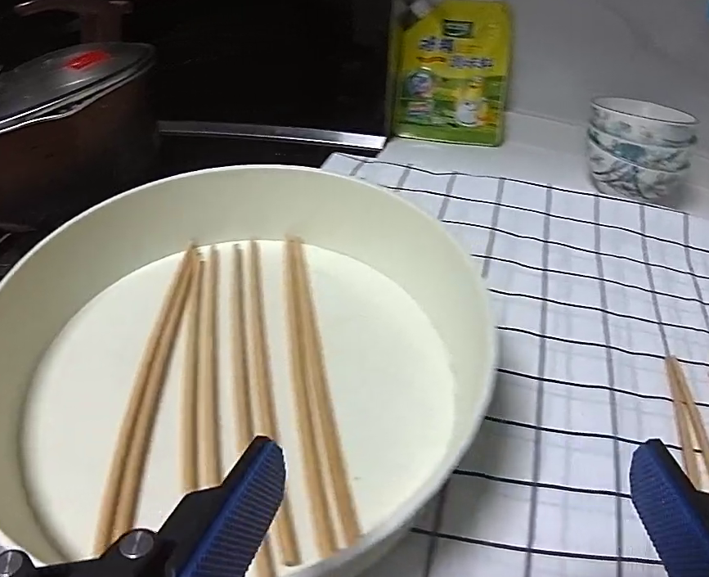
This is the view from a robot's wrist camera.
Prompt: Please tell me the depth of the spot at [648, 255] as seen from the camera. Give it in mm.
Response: 394

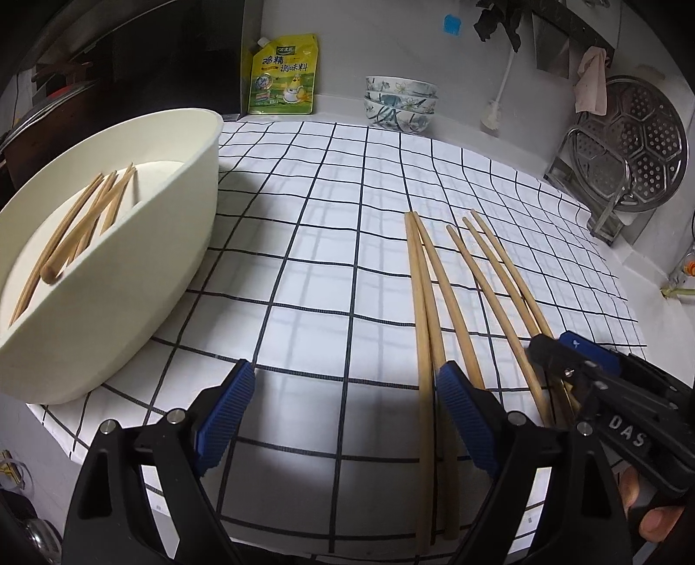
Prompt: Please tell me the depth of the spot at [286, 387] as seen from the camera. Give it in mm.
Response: 121

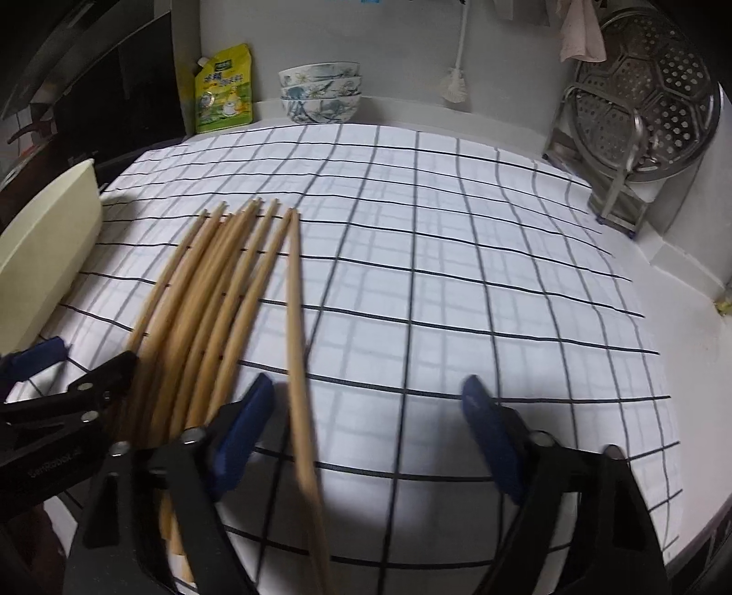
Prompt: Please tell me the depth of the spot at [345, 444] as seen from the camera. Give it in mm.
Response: 108

